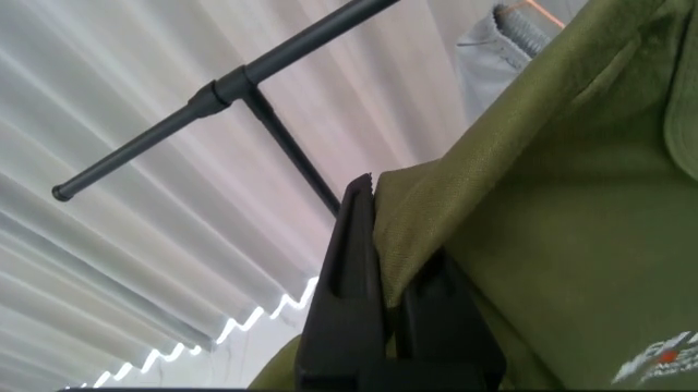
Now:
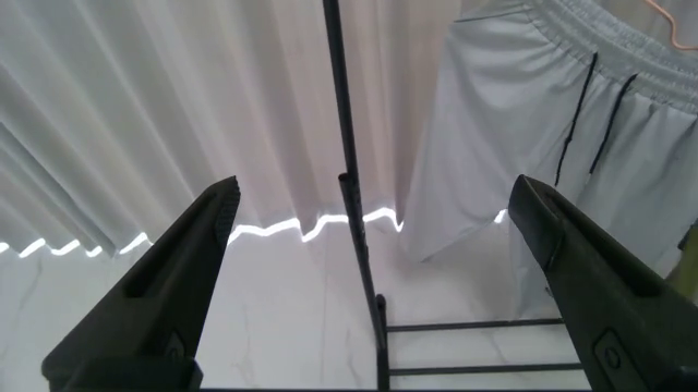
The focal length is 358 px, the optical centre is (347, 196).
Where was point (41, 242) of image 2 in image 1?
[155, 352]
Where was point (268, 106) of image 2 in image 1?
[293, 181]
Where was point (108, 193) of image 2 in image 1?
[191, 296]
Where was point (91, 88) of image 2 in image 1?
[146, 220]
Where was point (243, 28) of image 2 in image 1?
[246, 127]
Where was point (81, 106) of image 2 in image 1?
[144, 236]
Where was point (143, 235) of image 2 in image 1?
[231, 321]
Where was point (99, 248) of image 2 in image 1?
[198, 347]
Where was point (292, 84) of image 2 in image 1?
[308, 153]
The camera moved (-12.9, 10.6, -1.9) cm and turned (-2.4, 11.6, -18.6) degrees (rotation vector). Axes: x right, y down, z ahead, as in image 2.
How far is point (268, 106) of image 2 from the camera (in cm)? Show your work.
Match in image 1: (293, 181)
Lens distortion: small
Corrected for the turn = (293, 181) rotated by (2.4, -11.6, 18.6) degrees = (227, 136)
Shift in x = 227 - 268 = -41 px
Pixels from centre = 227 - 347 = -120 px
Depth = (focal length * move right - pixels from centre * move ahead) / shift = (358 * (-12.9) - (-120) * (-1.9)) / (-41) = (-4618.2 - 228) / (-41) = -4846.2 / (-41) = 118.2 cm
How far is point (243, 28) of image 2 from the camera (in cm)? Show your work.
Match in image 1: (246, 127)
Lens distortion: small
Corrected for the turn = (246, 127) rotated by (2.4, -11.6, 18.6) degrees = (195, 62)
Shift in x = 195 - 243 = -48 px
Pixels from centre = 195 - 347 = -152 px
Depth = (focal length * move right - pixels from centre * move ahead) / shift = (358 * (-12.9) - (-152) * (-1.9)) / (-48) = (-4618.2 - 288.8) / (-48) = -4907 / (-48) = 102.2 cm
